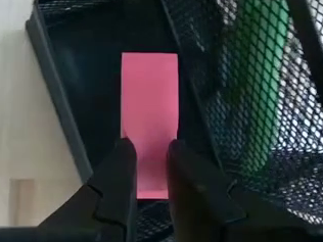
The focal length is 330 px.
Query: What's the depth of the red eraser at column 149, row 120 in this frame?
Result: The camera is 10.0 cm from the red eraser at column 149, row 120.
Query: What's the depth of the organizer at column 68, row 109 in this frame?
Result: The camera is 13.2 cm from the organizer at column 68, row 109.
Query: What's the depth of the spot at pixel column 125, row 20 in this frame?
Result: The camera is 16.3 cm from the spot at pixel column 125, row 20.
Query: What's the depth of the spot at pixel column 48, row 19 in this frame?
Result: The camera is 14.4 cm from the spot at pixel column 48, row 19.
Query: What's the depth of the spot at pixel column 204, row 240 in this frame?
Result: The camera is 7.5 cm from the spot at pixel column 204, row 240.
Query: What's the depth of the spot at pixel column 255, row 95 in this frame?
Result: The camera is 11.7 cm from the spot at pixel column 255, row 95.
